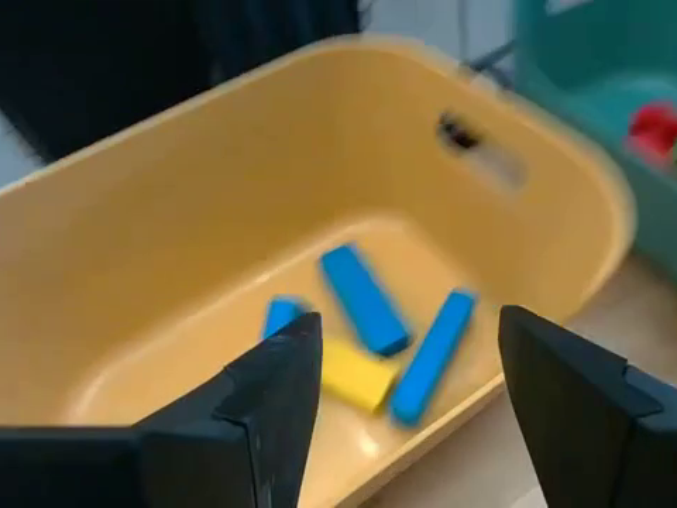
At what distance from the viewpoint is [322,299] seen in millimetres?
283

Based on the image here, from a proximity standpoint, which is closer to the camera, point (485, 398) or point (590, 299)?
point (590, 299)

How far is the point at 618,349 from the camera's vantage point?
0.772 feet

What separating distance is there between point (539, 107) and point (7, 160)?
2.19m

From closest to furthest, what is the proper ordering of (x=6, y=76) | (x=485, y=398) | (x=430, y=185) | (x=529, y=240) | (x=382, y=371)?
1. (x=485, y=398)
2. (x=529, y=240)
3. (x=382, y=371)
4. (x=430, y=185)
5. (x=6, y=76)

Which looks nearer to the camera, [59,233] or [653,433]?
[653,433]

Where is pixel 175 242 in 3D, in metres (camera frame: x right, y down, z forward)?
(-0.091, -0.007, 0.261)

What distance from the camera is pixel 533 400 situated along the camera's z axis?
0.272ft

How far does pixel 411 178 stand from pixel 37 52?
1190 mm

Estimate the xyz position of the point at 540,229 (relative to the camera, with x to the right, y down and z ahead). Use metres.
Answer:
(0.090, -0.011, 0.199)

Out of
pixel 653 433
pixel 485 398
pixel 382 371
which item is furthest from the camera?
pixel 382 371

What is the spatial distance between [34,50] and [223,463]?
1.34 meters

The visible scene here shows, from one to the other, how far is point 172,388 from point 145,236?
0.09m

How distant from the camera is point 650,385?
64 millimetres

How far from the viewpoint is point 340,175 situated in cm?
28.7

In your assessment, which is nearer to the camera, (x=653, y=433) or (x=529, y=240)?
(x=653, y=433)

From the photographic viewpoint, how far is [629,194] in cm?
24.1

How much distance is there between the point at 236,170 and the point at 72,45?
111.1 cm

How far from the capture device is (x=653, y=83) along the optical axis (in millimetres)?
355

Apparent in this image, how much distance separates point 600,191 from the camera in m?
0.16

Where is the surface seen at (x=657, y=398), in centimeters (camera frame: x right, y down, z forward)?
(4.4, 2.0, 6.0)

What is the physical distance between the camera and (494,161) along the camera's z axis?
0.724 ft

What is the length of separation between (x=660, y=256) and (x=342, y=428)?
20.1cm
